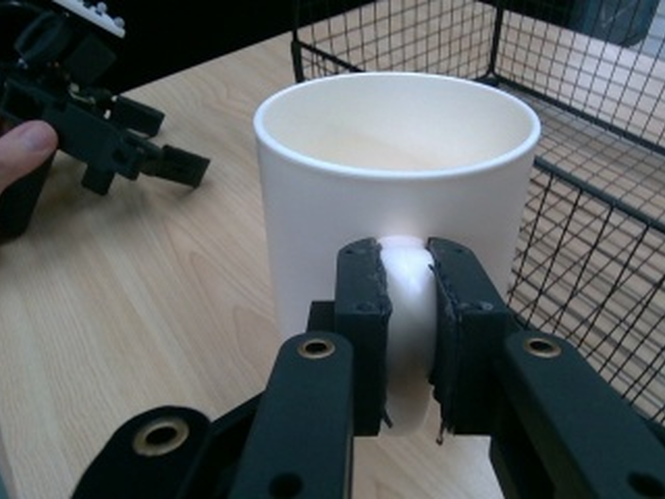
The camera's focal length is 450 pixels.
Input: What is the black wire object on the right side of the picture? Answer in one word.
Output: Basket
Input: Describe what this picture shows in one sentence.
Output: A black gripper holds a white mug by its handle above a light wooden table, with a black wire basket to the right and another black mechanical device by a person's finger at the left.
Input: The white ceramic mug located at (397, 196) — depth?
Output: The scene depth at the white ceramic mug located at (397, 196) is 91 mm.
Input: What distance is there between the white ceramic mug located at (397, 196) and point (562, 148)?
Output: The white ceramic mug located at (397, 196) and point (562, 148) sit about 311 mm from each other.
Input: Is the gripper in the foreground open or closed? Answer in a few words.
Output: Closed on an object
